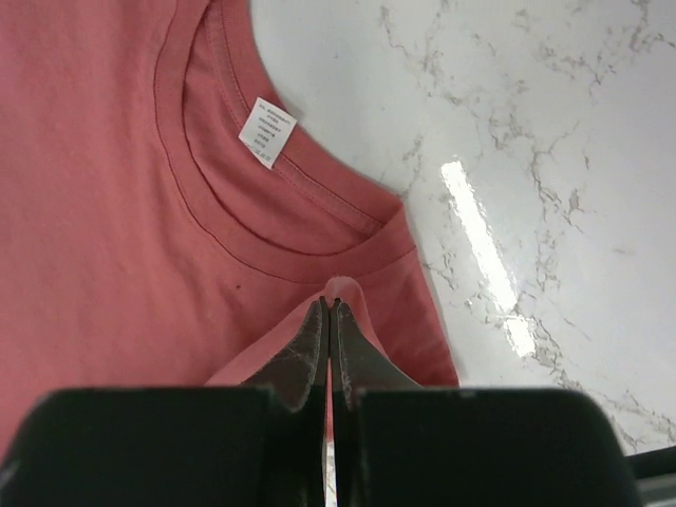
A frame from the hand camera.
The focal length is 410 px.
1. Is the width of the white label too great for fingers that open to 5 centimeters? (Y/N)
N
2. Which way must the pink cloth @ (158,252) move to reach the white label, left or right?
right
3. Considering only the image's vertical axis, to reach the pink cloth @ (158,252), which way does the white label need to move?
down
